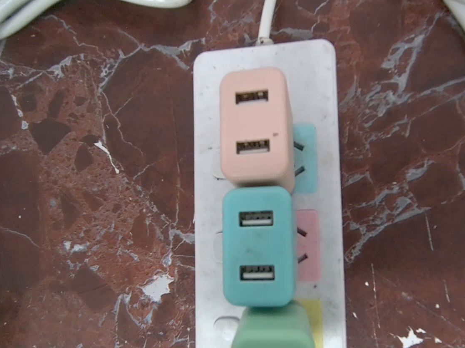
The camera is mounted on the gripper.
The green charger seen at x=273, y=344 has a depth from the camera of 8cm.
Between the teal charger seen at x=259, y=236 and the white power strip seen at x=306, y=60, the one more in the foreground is the teal charger.
